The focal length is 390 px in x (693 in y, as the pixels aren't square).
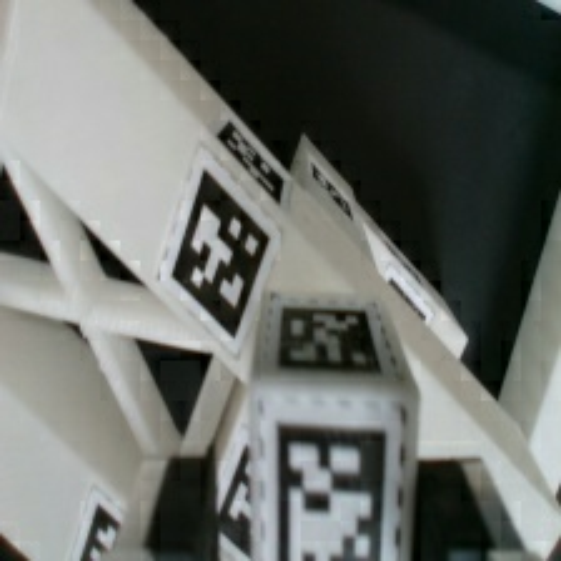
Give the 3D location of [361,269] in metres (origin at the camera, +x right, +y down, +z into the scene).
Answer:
(0.022, -0.001, 0.115)

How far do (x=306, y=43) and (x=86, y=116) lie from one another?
0.371 ft

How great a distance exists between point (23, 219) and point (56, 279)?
114mm

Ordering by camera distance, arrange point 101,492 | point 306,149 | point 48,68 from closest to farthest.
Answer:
1. point 48,68
2. point 101,492
3. point 306,149

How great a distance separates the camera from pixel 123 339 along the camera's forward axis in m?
0.129

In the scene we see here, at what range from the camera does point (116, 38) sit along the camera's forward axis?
9.8 centimetres

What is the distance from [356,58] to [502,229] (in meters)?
0.089

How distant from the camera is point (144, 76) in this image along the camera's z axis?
9.9 cm

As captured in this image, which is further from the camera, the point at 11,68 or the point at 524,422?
the point at 524,422

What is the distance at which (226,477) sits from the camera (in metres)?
0.119

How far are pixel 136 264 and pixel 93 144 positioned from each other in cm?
2.0

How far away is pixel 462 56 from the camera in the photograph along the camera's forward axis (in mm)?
188

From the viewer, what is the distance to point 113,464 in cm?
14.3

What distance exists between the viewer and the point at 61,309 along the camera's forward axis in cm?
12.2

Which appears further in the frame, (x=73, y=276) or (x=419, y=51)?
(x=419, y=51)

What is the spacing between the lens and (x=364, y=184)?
20.0 centimetres

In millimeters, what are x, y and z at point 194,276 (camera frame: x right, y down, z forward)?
(-25, 0, 108)

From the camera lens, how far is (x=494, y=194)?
19.9cm

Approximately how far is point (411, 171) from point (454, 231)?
1.14 inches

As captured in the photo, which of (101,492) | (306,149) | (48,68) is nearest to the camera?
(48,68)

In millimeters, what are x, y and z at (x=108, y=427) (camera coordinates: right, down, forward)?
(-65, 32, 147)

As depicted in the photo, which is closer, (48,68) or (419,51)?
(48,68)

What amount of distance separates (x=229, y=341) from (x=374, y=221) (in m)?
0.114
